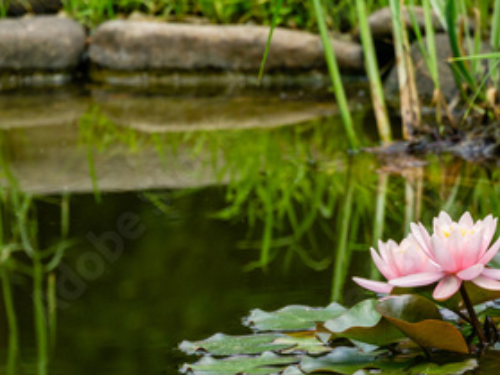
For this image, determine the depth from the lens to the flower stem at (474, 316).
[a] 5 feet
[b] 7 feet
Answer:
a
